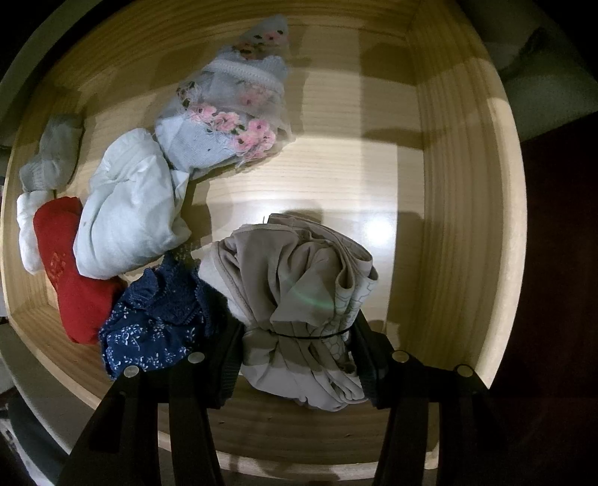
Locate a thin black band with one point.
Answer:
(306, 338)

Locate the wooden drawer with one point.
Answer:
(460, 187)

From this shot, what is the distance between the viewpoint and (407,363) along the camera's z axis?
0.079 meters

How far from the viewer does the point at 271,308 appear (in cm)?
9.7

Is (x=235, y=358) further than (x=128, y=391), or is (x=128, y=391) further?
(x=235, y=358)

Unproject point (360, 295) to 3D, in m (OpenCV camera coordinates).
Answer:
(0.028, 0.019, 0.100)

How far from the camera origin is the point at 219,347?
0.089 metres

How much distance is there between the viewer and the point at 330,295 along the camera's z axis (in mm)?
96

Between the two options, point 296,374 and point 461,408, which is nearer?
point 461,408

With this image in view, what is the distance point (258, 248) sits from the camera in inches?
3.96

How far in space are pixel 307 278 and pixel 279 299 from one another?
0.60 inches

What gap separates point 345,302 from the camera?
0.315ft

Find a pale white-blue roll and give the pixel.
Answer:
(130, 209)

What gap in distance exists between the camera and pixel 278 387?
0.096 metres

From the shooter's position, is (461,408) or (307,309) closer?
(461,408)

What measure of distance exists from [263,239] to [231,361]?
55mm

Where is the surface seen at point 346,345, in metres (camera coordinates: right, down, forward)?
(0.023, 0.044, 0.101)

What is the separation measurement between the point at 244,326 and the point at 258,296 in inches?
0.75

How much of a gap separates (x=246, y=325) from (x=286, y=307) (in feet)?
0.077

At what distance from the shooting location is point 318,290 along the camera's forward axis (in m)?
0.094
